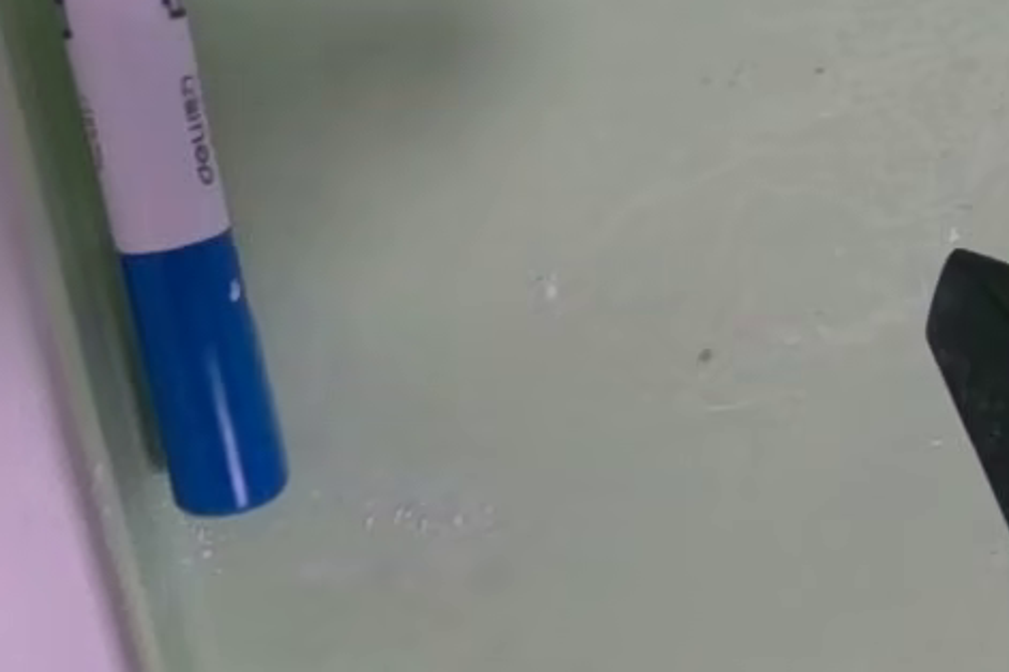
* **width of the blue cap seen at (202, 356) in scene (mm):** 15
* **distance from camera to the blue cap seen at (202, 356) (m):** 0.183
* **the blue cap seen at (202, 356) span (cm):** 3.7
